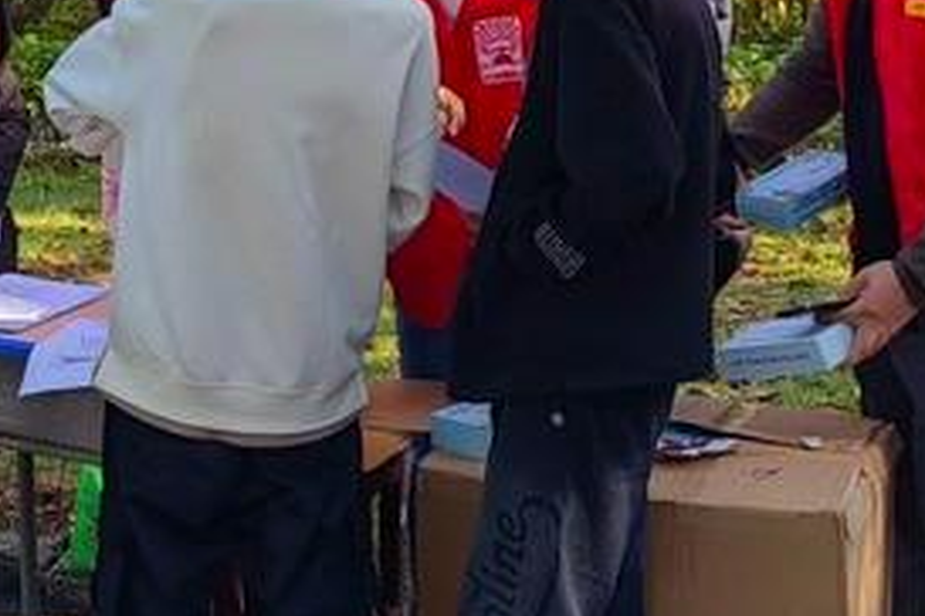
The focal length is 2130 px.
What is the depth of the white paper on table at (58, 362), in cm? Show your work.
Opposite edges: (25, 358), (102, 358)
True size ≈ 13.0 cm
Size in the image = 102 - 25 = 77 px
Distance = focal length * true size / size in the image = 2130 * 13.0 / 77 = 359.6 cm
